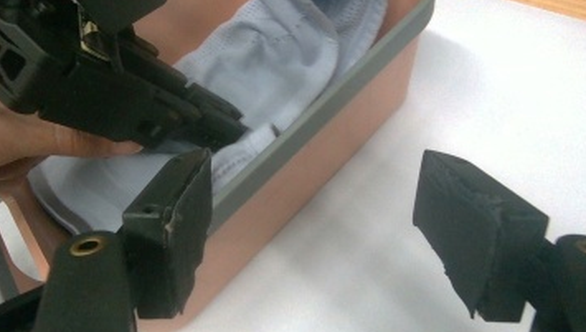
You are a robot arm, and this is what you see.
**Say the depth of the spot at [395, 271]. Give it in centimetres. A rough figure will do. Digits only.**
20

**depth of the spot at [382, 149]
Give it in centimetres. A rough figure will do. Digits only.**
24

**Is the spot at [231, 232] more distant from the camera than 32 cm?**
no

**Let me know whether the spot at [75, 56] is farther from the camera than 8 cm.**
yes

